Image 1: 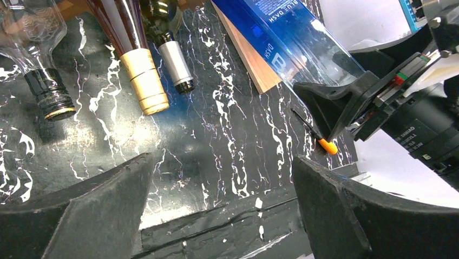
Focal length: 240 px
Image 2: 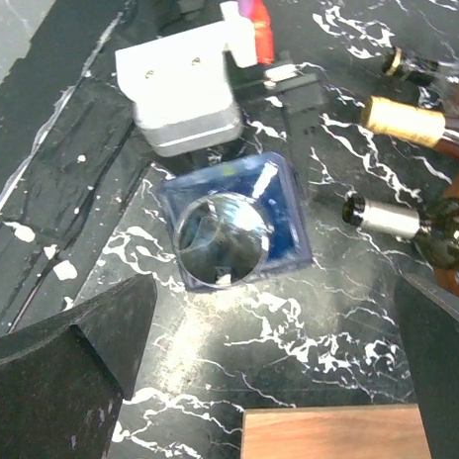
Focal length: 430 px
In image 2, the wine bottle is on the right.
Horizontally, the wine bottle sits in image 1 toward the left.
